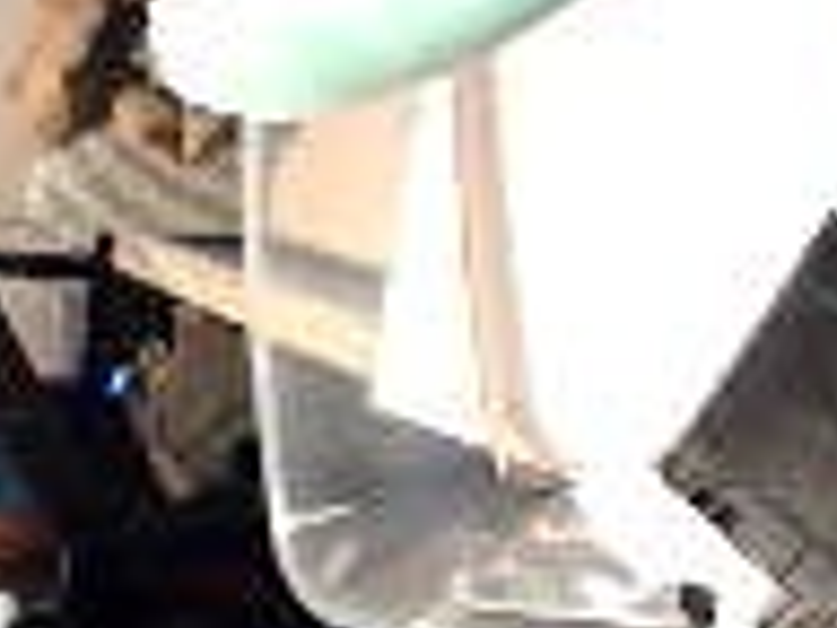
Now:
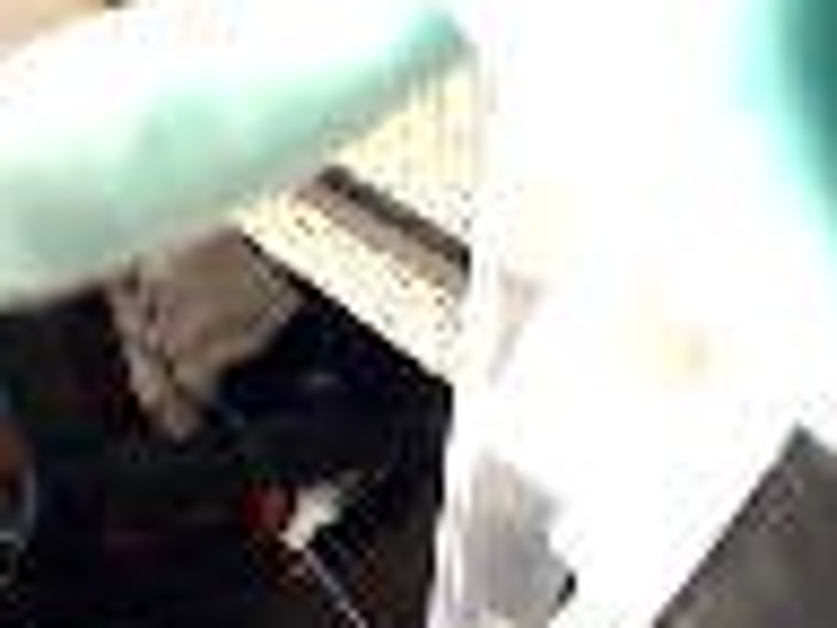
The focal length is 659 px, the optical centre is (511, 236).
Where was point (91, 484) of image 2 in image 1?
[114, 548]
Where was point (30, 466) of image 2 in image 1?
[60, 541]
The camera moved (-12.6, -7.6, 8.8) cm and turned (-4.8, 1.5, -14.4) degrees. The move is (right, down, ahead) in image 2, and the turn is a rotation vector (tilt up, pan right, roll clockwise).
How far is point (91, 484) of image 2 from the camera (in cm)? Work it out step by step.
In image 1: (114, 548)
Lens distortion: too large to triangulate
Estimated depth ≈ 57.3 cm
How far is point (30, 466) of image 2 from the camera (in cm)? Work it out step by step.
In image 1: (60, 541)
Lens distortion: too large to triangulate
Estimated depth ≈ 53.8 cm
